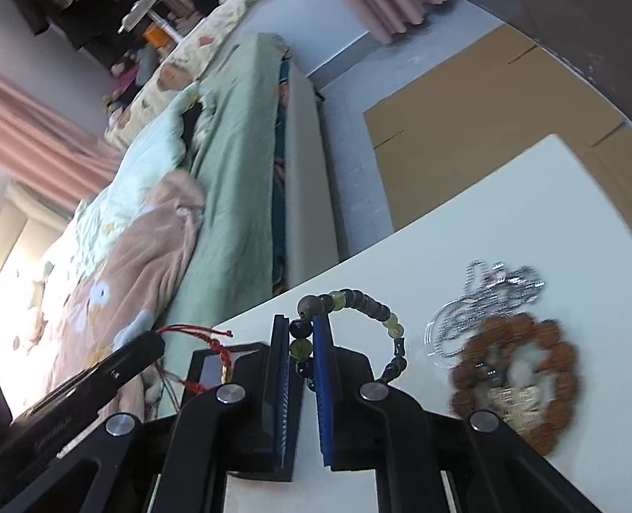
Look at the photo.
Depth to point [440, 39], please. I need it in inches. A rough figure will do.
approx. 48 in
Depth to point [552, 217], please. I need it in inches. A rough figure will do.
approx. 9 in
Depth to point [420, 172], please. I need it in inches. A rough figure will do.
approx. 39 in
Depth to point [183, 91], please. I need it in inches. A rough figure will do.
approx. 40 in
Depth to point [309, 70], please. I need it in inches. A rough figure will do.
approx. 64 in
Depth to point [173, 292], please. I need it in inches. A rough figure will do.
approx. 23 in
